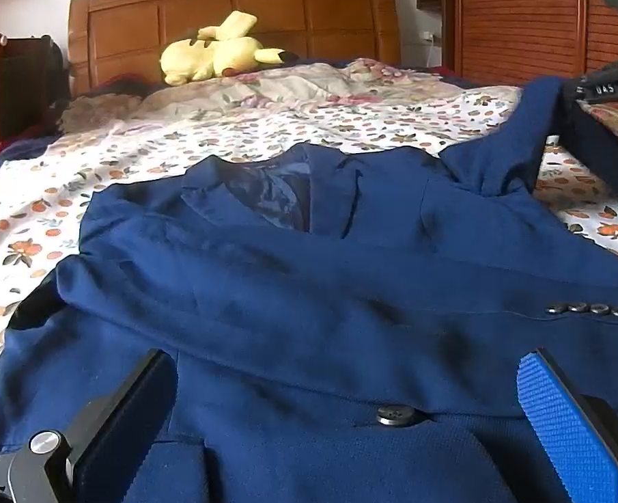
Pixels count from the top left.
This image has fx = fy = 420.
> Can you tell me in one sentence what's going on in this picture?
A dark blue jacket is laid out on a bed with floral-patterned bedding, with the jaws of a gripper visible at the bottom of the view.
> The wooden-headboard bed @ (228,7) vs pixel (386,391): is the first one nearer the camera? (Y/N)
N
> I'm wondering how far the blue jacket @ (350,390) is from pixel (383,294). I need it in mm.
Approx. 98mm
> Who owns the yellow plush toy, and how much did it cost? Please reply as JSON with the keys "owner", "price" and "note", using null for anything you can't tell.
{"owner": null, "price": null, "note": "The photo doesn't show who owns the toy or what it cost, so I can't tell."}
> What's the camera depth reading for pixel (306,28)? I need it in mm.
Approx. 1643mm
